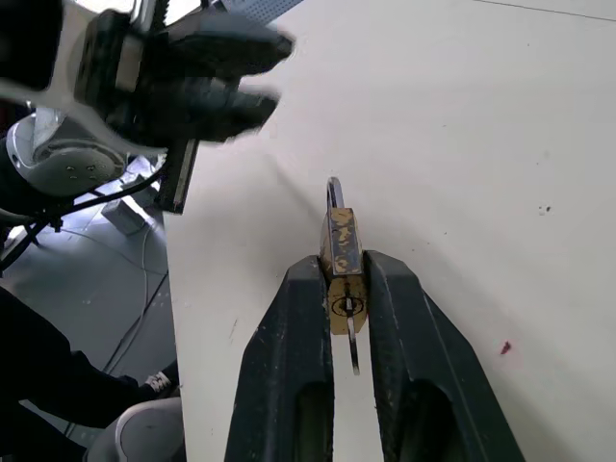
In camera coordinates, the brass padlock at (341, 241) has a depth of 10 cm.
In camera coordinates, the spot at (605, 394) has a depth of 13 cm.
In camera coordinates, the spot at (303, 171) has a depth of 31 cm.
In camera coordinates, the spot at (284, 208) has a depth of 29 cm.
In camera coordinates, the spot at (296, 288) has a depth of 8 cm.
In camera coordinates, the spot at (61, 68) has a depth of 14 cm.
